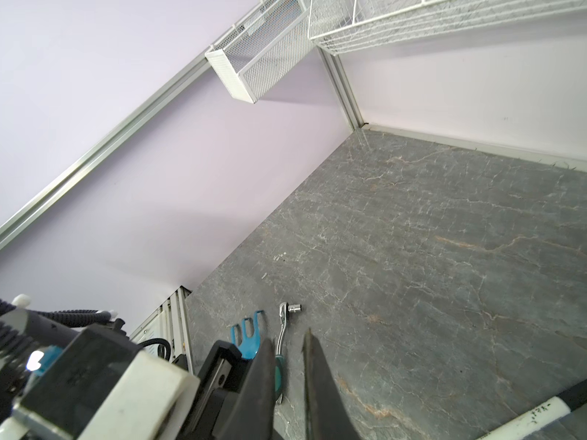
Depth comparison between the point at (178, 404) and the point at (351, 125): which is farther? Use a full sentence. Comparing the point at (351, 125) and the point at (178, 404), the more distant object is the point at (351, 125).
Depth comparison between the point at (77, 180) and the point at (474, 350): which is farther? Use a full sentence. Comparing the point at (474, 350) and the point at (77, 180), the more distant object is the point at (77, 180).
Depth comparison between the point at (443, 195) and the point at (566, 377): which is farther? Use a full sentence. Comparing the point at (566, 377) and the point at (443, 195), the more distant object is the point at (443, 195).
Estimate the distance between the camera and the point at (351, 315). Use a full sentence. Relative to the camera, the point at (351, 315) sits at a depth of 42.3 cm.
